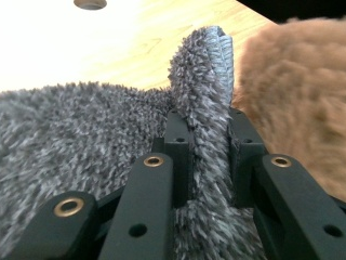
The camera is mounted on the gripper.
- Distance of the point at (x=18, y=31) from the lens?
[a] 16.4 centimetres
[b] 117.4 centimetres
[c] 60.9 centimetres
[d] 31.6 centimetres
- [d]
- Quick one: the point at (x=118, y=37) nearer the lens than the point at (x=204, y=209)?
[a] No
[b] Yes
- [a]
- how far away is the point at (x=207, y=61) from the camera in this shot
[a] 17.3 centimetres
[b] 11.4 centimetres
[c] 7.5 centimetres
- [b]
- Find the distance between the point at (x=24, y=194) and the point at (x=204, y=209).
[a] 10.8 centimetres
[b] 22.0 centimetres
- [a]
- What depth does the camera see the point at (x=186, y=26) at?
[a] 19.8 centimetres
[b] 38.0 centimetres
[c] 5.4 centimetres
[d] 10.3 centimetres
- [b]
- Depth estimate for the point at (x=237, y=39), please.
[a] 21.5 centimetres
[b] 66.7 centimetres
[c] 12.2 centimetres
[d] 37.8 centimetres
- [d]
